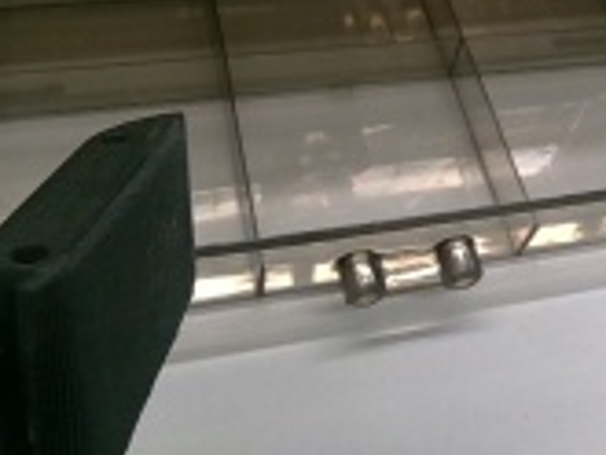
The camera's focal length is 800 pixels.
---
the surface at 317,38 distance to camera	25.5cm
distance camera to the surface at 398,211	22.4cm
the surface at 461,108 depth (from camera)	24.5cm
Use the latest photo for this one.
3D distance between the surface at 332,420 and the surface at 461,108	10.7cm
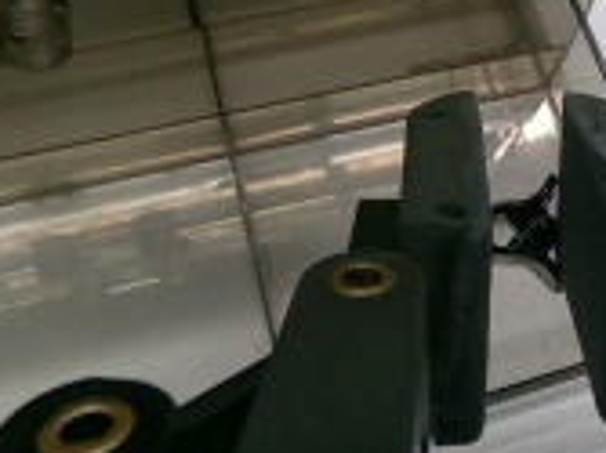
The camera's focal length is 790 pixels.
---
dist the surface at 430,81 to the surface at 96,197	7.5cm
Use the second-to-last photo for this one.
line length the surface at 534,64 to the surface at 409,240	10.0cm
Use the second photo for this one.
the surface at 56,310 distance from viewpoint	16.4cm
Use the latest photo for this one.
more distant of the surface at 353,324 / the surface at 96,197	The surface at 96,197
